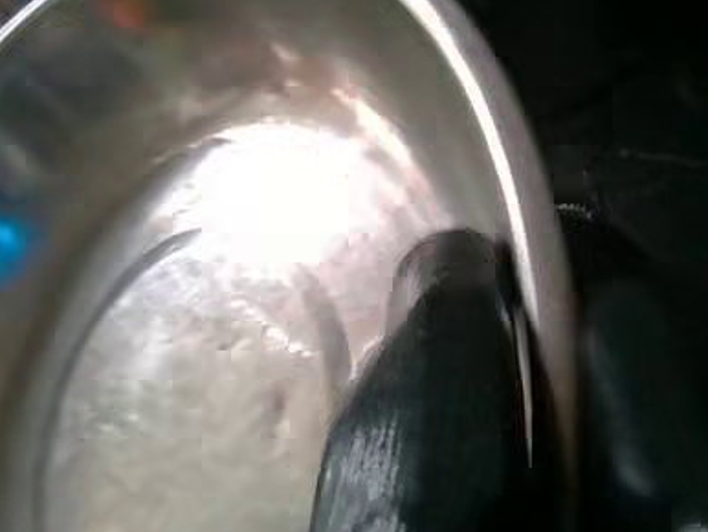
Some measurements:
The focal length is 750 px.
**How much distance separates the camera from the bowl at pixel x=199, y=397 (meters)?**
0.147 m

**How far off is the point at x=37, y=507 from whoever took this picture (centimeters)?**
16.8 cm

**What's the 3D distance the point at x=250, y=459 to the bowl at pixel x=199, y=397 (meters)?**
0.022 m

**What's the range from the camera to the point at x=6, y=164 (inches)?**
7.2 in

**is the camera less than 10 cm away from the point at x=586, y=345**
Yes

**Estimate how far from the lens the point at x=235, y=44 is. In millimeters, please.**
149 mm

